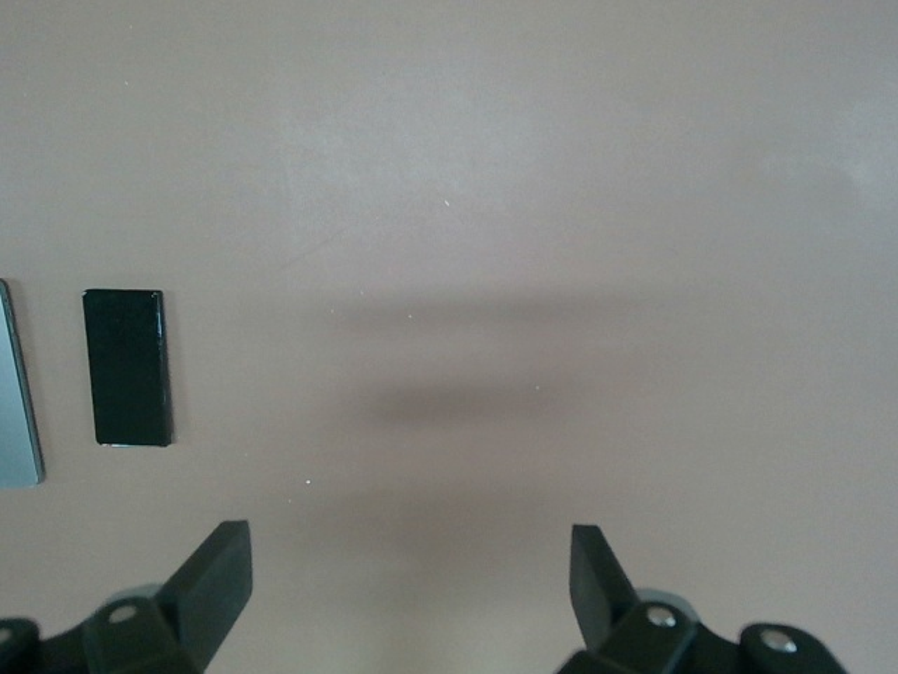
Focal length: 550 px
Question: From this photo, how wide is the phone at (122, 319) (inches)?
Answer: 3.0 inches.

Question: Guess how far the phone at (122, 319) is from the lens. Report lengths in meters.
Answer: 0.523 meters.

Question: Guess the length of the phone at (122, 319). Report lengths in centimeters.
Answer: 16.0 centimeters.

